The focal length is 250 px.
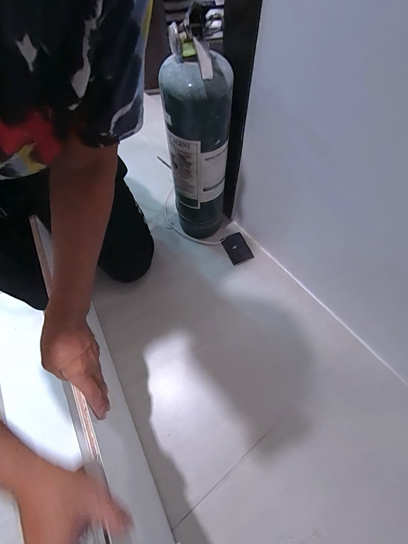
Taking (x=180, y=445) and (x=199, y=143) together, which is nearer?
(x=199, y=143)

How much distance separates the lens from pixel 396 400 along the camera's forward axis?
0.52 meters

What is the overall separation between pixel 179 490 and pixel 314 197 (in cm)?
63.4

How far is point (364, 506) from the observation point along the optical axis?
475mm

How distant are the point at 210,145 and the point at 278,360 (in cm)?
49.5

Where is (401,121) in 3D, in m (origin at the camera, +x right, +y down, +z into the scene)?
(0.171, -0.130, 0.220)

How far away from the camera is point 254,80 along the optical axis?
0.44m

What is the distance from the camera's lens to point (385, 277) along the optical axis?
0.45 m

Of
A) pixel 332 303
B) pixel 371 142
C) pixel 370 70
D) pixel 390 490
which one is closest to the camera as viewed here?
pixel 370 70

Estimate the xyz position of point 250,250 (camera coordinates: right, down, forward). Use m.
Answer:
(0.135, -0.062, 0.744)

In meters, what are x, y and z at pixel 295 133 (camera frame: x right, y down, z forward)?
(0.151, -0.228, 0.418)

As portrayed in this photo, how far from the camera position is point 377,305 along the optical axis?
515mm

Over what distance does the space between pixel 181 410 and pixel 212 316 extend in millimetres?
229

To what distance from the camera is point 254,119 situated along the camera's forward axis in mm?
486

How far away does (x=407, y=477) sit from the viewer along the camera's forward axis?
475mm

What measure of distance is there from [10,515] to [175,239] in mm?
708

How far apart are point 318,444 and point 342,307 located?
30.1 centimetres

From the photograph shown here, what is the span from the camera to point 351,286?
54.9cm

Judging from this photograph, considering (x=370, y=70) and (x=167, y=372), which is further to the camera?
(x=167, y=372)

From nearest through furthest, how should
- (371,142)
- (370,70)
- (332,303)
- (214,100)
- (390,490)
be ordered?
1. (370,70)
2. (371,142)
3. (214,100)
4. (390,490)
5. (332,303)

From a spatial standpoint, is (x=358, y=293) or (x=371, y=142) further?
(x=358, y=293)

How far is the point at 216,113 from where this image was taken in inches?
17.25

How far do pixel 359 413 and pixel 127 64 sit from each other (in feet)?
2.24
